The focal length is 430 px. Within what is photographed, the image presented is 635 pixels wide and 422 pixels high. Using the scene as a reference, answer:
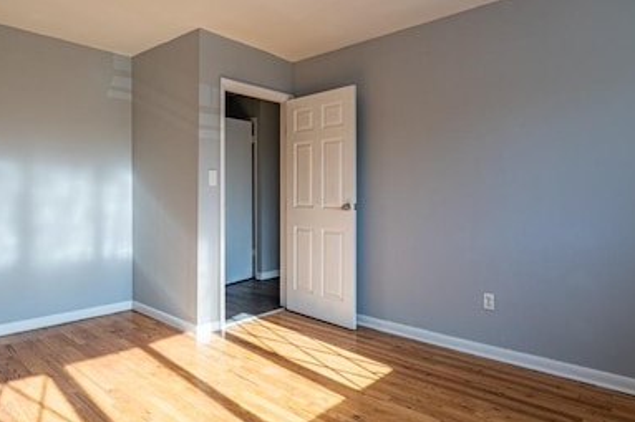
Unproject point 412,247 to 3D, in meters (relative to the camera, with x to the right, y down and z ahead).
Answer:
(0.74, 0.29, 3.60)

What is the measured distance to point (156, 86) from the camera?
3792mm

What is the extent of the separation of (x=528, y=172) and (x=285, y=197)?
2135 mm

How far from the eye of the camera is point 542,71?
9.73 feet

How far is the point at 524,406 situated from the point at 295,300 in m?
2.17

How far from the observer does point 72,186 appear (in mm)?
3660

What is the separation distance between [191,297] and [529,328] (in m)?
2.49

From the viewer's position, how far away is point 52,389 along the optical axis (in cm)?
246

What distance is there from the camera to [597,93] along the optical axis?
2791 mm

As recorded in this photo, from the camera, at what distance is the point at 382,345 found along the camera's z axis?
11.3 ft

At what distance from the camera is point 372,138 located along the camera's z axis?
3.79 metres

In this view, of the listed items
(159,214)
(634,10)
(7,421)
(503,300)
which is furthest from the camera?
(159,214)

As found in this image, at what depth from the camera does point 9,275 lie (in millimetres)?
3292

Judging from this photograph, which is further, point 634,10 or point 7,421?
point 634,10

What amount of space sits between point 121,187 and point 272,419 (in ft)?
9.02

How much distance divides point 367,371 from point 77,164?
3005 millimetres

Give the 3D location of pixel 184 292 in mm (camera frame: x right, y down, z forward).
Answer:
(-1140, 680, 3564)

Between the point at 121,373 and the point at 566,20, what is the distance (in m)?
3.65

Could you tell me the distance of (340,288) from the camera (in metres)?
3.86

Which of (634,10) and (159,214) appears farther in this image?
(159,214)

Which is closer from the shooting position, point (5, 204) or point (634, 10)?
point (634, 10)

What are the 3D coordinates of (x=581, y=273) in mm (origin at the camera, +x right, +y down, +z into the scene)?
(1618, 383, 2899)

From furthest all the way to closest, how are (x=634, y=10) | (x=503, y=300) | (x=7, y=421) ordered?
(x=503, y=300)
(x=634, y=10)
(x=7, y=421)
